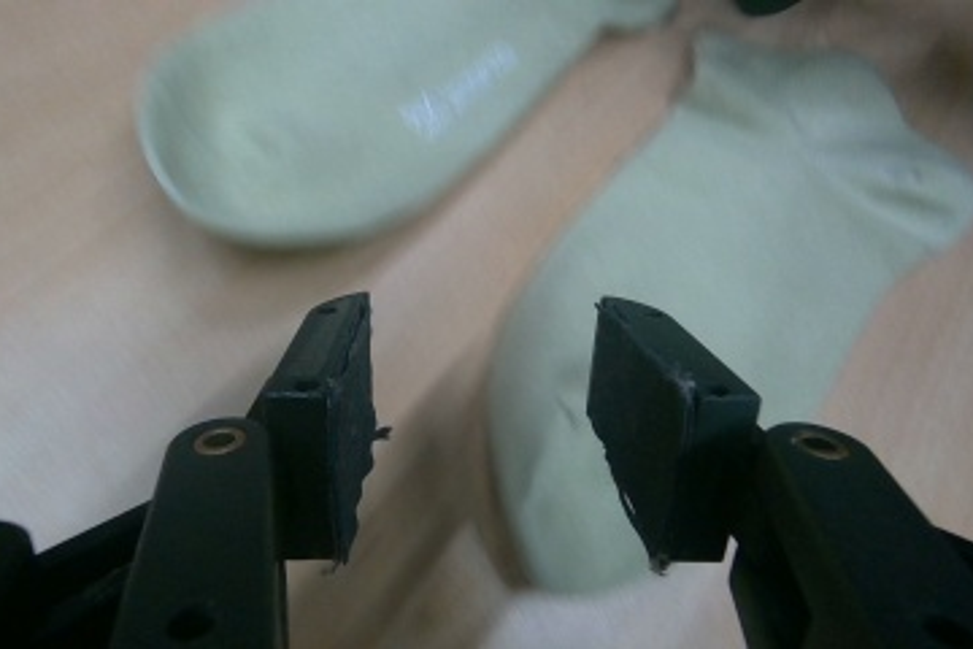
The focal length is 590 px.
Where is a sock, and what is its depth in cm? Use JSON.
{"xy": [785, 198], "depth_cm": 16.8}
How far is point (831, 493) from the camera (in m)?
0.061
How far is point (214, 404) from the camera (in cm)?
12.3
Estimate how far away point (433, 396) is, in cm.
13.1
